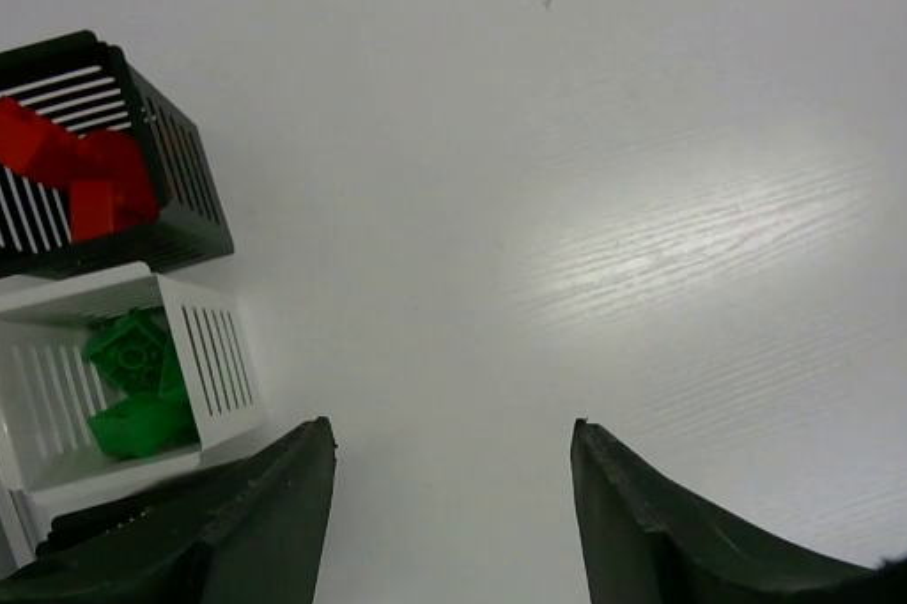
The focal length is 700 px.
Would you say my fingertips are to the right of the black bin @ (7, 220)? Reply YES or NO.

YES

Holding the white bin @ (39, 388) in place, does the gripper have to shift left to align with it horizontally? Reply YES or NO.

YES

Which vertical direction in the frame gets the white bin @ (39, 388) over to the black bin @ (7, 220)?

up

Is 5 centimetres of forward travel too little to carry the fingertips to the point where they line up with the white bin @ (39, 388)? Reply YES or NO.

YES

